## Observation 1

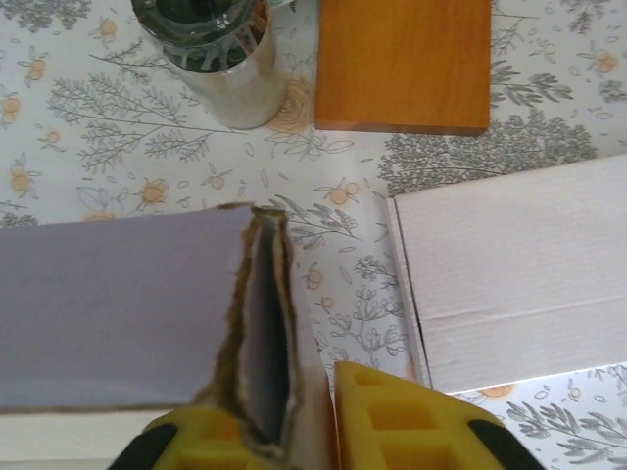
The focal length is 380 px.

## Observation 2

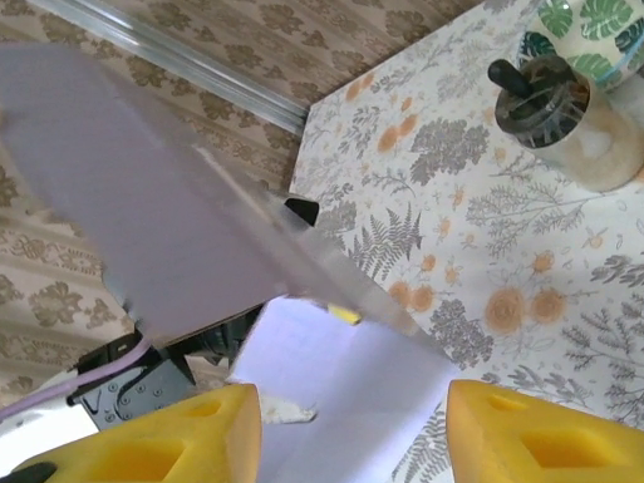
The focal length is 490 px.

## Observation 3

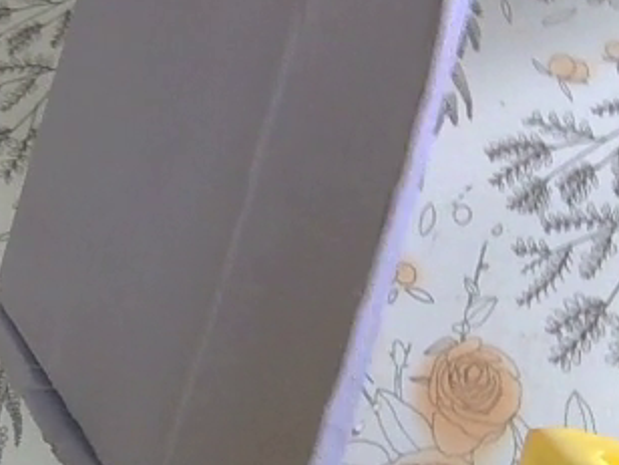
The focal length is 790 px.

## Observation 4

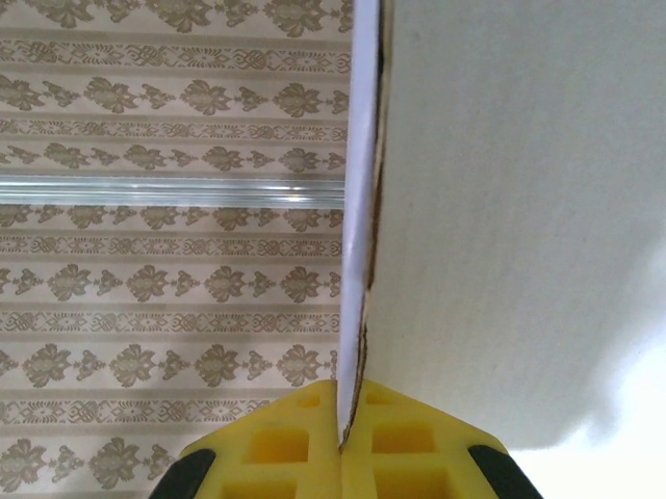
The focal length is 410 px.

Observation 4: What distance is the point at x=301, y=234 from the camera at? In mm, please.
773
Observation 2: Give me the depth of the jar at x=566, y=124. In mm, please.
318
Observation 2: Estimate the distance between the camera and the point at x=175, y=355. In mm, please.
399
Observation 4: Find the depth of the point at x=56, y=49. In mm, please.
512
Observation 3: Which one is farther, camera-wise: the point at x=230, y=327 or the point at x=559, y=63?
point at x=559, y=63
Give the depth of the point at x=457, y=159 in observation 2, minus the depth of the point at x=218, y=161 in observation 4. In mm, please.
-182
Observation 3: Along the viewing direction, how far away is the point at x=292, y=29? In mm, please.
114
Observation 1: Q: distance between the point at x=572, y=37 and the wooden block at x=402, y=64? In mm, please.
133
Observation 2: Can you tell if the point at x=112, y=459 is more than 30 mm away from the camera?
yes
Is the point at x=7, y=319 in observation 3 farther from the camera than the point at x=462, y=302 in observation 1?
no
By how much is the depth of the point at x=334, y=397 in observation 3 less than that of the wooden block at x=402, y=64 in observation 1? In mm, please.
173
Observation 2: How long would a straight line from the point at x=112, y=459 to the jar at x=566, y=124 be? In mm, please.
333
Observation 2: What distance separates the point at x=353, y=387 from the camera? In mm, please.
138
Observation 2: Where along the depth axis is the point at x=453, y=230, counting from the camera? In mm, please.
513
